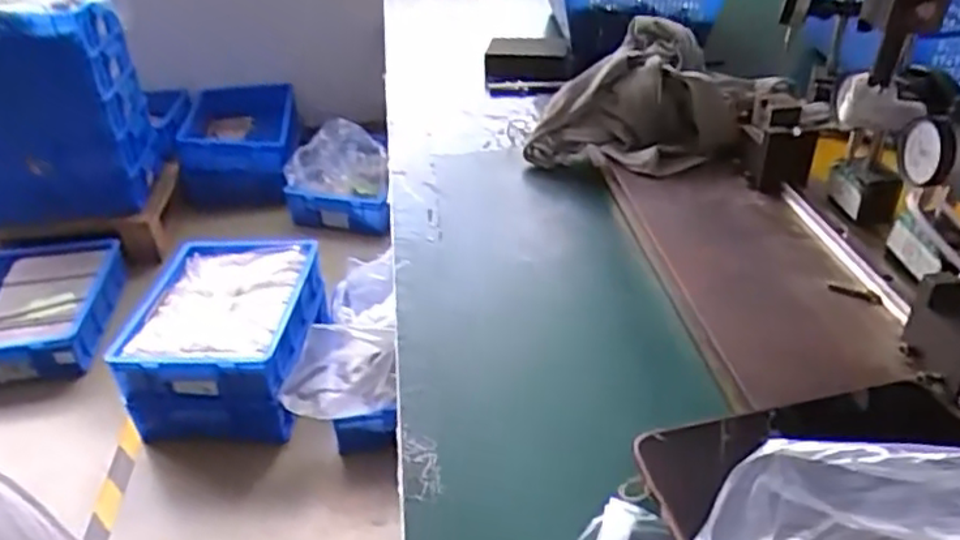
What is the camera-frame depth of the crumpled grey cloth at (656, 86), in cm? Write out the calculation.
Opposite edges: (556, 92), (787, 92)
True size parallel to the image plane ≈ 21.0 cm
Apparent size = 787 - 556 = 231 px
Focal length ≈ 750 px
Depth = focal length × true size / apparent size = 750 × 21.0 / 231 = 68.2 cm
